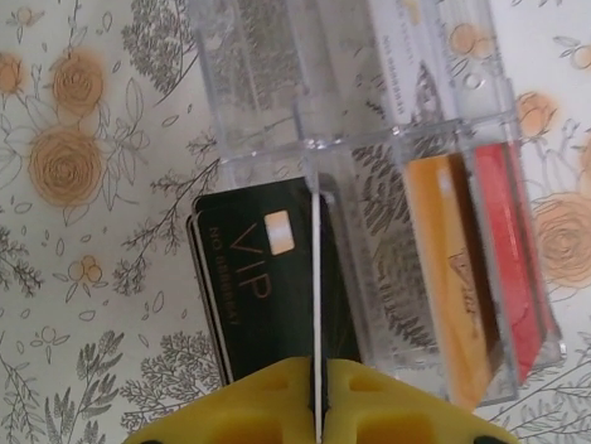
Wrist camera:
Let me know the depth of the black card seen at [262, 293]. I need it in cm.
Close to 12.8 centimeters.
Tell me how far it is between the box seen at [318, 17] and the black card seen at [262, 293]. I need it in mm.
The distance is about 145 millimeters.
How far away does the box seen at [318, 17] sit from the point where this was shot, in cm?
21.9 centimeters.
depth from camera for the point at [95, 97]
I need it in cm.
Close to 24.0 centimeters.
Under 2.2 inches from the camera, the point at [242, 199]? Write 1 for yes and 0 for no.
0
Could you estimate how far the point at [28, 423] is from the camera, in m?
Around 0.262 meters.
